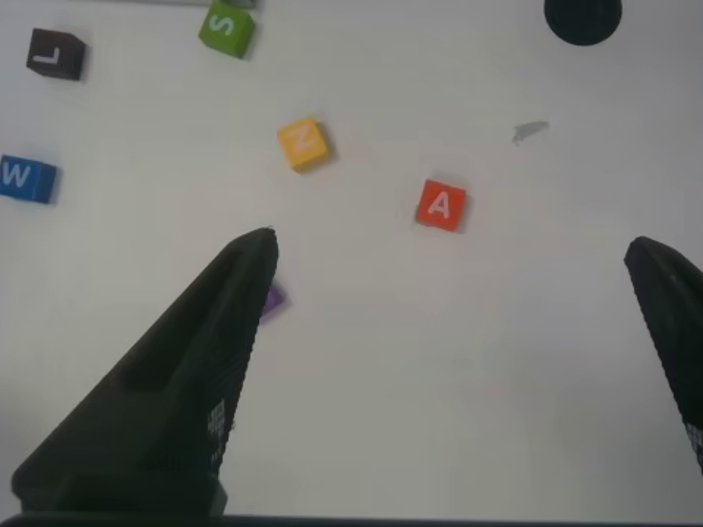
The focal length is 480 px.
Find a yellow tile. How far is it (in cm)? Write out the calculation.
Pixel: (302, 139)
Endpoints: (294, 123), (313, 165)
Size in pixels = sqrt((313 - 294)^2 + (165 - 123)^2) = 46 px
True size ≈ 3.2 cm
Distance = focal length * true size / size in pixels = 480 * 3.2 / 46 = 33.4 cm
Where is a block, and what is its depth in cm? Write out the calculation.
Pixel: (57, 50)
Endpoints: (52, 77), (60, 32)
Size in pixels = sqrt((60 - 52)^2 + (77 - 32)^2) = 46 px
True size ≈ 3.2 cm
Distance = focal length * true size / size in pixels = 480 * 3.2 / 46 = 33.4 cm
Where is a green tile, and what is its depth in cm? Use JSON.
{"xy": [227, 30], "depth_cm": 34.0}
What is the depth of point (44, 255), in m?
0.350
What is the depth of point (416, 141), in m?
0.353
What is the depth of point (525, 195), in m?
0.352
